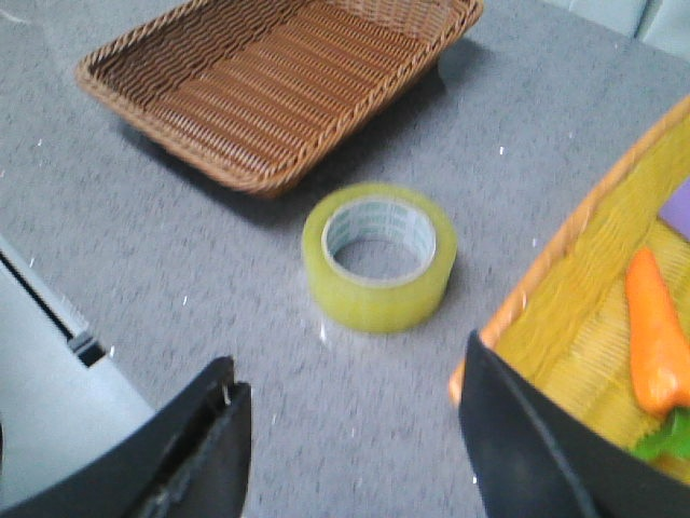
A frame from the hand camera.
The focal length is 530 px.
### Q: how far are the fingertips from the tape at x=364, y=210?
Approximately 0.303 m

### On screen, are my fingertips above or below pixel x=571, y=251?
Below

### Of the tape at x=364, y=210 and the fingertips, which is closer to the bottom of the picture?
The fingertips

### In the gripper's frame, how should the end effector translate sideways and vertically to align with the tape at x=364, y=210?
Right 0.013 m and down 0.048 m

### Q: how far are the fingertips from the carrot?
Approximately 0.286 m

